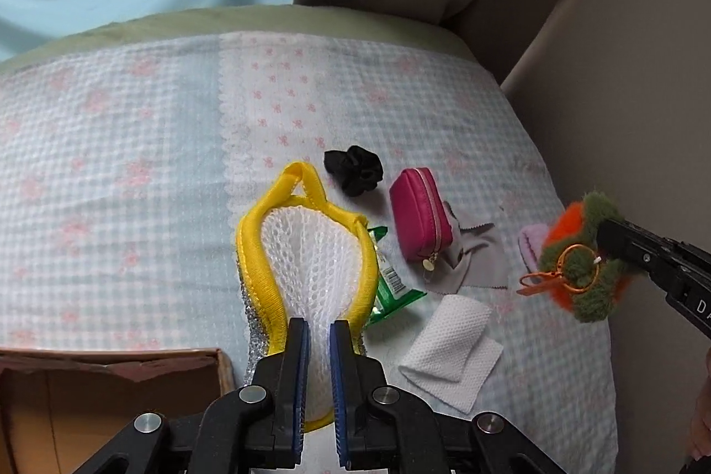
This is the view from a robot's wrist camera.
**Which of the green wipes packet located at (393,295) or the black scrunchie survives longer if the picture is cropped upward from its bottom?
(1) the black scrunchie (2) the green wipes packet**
1

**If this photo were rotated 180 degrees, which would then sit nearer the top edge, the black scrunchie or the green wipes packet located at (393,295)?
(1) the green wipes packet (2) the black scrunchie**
1

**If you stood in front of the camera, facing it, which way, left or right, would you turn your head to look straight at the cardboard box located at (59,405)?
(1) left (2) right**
2

